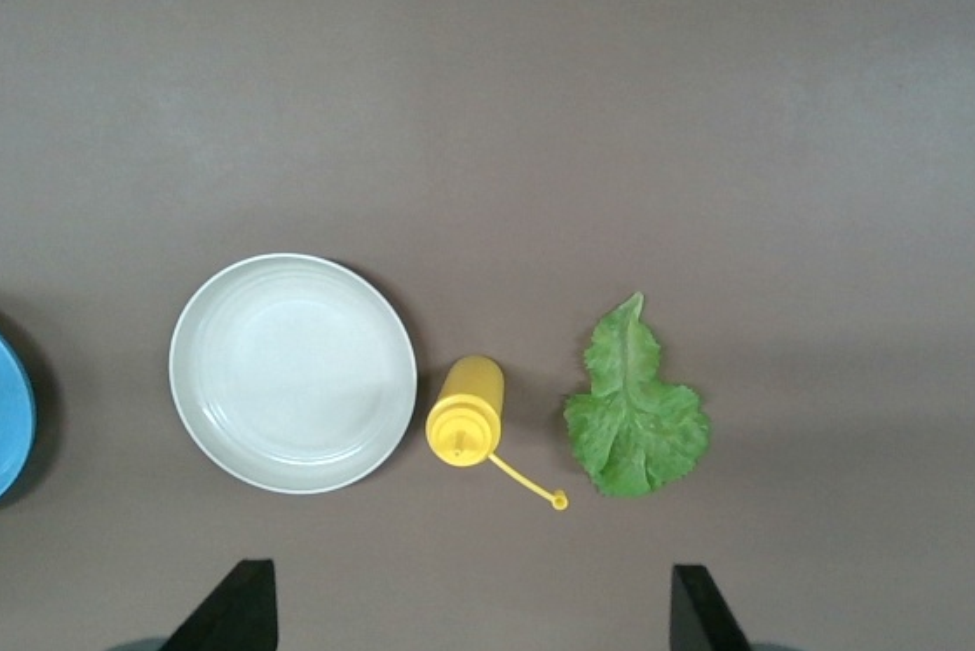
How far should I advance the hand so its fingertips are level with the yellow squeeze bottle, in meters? 0.254 meters
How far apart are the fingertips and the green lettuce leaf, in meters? 0.415 meters
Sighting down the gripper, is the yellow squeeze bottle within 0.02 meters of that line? no
